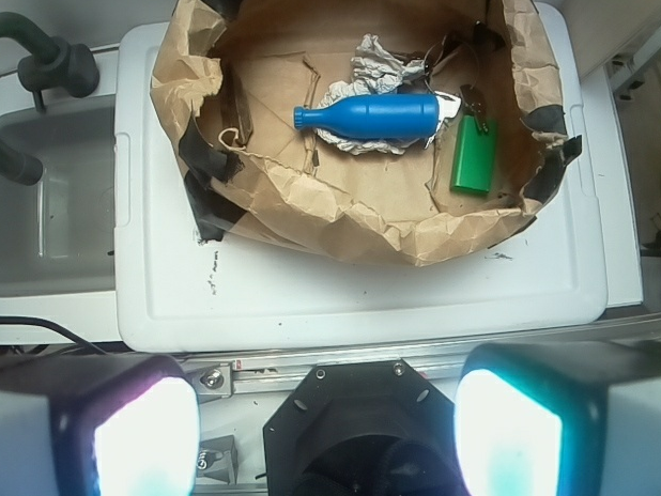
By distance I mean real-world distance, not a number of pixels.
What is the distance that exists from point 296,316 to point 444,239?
14.1 centimetres

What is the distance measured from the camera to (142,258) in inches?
11.21

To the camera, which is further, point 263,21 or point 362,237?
point 263,21

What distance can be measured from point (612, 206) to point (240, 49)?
0.35 metres

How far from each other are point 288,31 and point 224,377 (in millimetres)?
298

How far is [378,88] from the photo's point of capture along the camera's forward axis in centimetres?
27.4

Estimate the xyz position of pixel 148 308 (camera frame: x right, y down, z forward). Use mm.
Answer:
(-151, 50, 283)

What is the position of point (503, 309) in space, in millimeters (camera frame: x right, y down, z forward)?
(141, 50, 288)

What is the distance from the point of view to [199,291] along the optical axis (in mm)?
285

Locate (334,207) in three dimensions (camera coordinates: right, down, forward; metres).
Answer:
(0.002, -0.020, 0.179)

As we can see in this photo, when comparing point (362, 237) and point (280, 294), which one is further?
point (280, 294)

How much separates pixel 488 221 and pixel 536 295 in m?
0.14

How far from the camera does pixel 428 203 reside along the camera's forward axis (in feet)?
0.96

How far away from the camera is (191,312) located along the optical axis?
0.929ft

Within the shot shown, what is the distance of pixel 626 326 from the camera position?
0.30 meters

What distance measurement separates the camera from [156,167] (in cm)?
29.2

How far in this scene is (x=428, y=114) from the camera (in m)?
0.26

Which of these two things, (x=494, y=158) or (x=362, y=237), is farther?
(x=494, y=158)

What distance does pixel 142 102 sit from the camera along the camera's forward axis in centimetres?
29.7

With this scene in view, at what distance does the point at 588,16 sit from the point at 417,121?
17.9 cm
